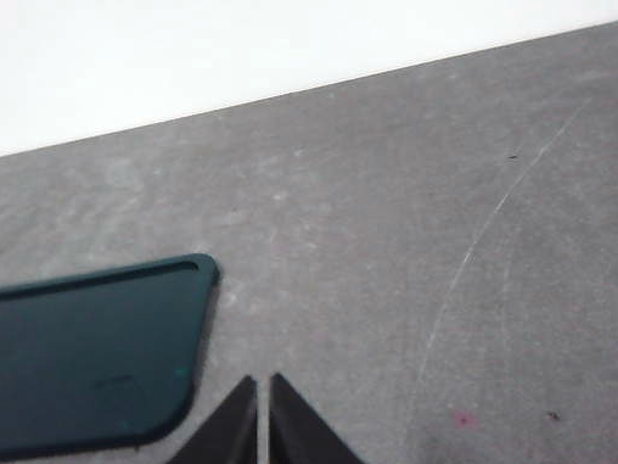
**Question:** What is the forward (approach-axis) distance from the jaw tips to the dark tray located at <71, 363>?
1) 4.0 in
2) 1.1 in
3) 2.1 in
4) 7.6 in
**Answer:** 4

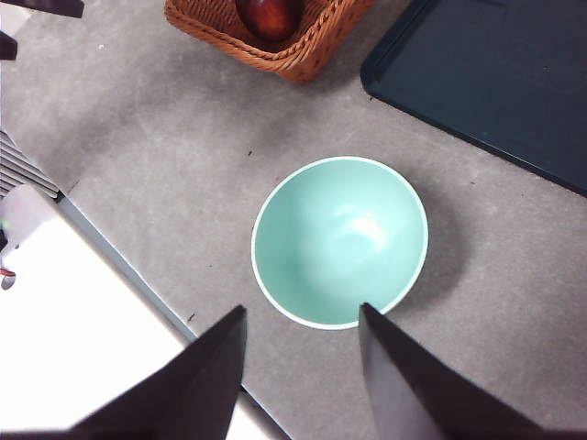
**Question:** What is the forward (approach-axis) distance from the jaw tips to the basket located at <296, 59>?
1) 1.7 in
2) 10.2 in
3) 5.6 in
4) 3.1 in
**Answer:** 2

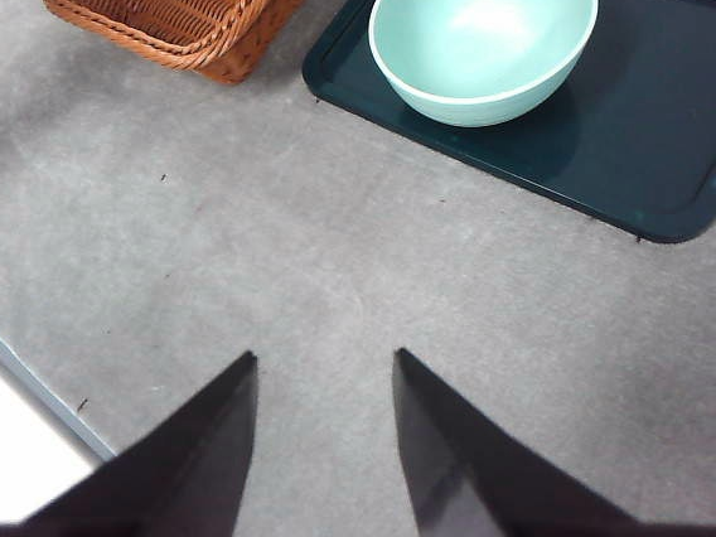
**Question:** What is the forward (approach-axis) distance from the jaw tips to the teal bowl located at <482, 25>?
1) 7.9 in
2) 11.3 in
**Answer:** 2

